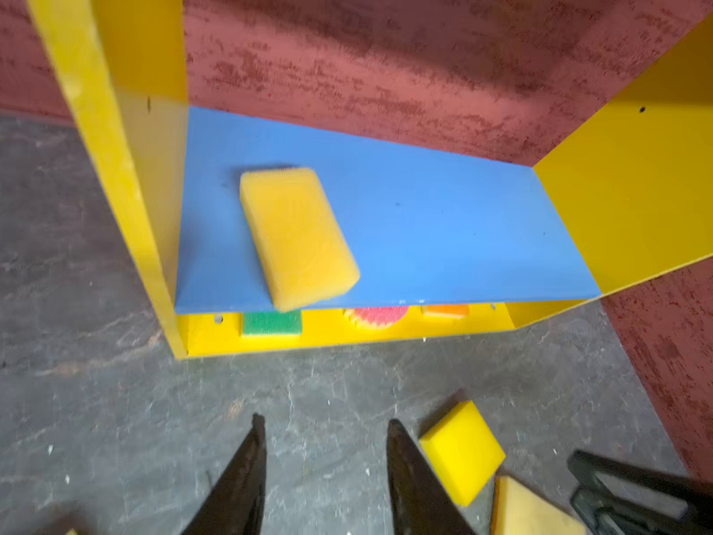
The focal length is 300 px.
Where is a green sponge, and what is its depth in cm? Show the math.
Position in the image: (263, 324)
Endpoints: (242, 324), (302, 323)
Size in pixels = √((302 - 242)² + (324 - 323)²) = 60 px
Physical size ≈ 6.7 cm
Depth = focal length · physical size / size in pixels = 300 · 6.7 / 60 = 33.5 cm
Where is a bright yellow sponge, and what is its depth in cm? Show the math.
Position in the image: (310, 268)
Endpoints: (279, 170), (320, 300)
Size in pixels = √((320 - 279)² + (300 - 170)²) = 136 px
Physical size ≈ 11.4 cm
Depth = focal length · physical size / size in pixels = 300 · 11.4 / 136 = 25.1 cm
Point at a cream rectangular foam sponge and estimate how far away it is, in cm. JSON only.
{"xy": [524, 515], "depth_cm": 34.9}
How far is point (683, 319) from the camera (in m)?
0.544
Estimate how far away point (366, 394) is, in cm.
37.6
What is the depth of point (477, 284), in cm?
31.9
